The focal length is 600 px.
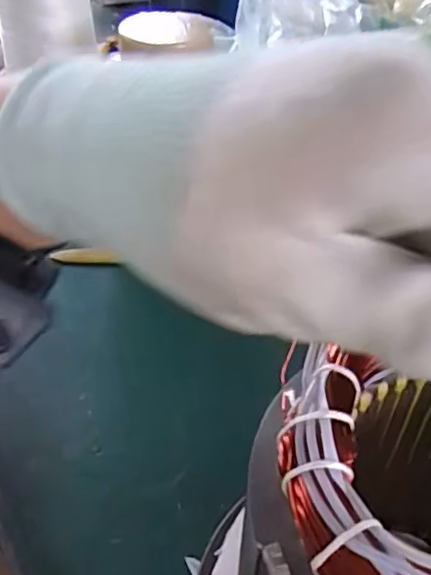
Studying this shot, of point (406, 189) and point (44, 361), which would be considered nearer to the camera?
point (406, 189)

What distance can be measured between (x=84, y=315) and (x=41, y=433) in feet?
0.391

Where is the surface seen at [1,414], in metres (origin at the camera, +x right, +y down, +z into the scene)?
(-0.141, 0.086, 0.387)

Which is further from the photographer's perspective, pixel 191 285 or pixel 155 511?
pixel 155 511

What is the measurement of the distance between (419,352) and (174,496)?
260mm

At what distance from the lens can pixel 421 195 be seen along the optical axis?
11.6 centimetres

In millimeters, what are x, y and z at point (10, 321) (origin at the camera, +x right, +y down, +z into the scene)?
(-74, 13, 215)

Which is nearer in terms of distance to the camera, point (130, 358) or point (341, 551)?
point (341, 551)

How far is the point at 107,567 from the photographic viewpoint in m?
0.311

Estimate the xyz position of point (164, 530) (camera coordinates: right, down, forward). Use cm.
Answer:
(-3.0, 14.0, 32.9)

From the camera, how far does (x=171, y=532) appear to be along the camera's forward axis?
0.327 m

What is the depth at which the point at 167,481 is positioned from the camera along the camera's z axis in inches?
13.93

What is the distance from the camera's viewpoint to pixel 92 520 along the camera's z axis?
1.094ft

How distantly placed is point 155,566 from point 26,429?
12.6 centimetres

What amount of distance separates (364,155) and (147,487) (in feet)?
0.940

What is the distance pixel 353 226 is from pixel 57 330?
364mm

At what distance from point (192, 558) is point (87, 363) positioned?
169 millimetres

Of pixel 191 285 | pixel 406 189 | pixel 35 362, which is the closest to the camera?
pixel 406 189

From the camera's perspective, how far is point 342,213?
0.123m

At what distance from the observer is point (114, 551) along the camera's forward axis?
0.318m

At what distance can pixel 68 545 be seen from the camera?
321mm

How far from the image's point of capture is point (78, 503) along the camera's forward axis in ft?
1.121

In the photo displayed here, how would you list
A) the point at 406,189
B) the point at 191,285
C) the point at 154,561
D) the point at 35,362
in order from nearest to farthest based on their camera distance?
the point at 406,189
the point at 191,285
the point at 154,561
the point at 35,362
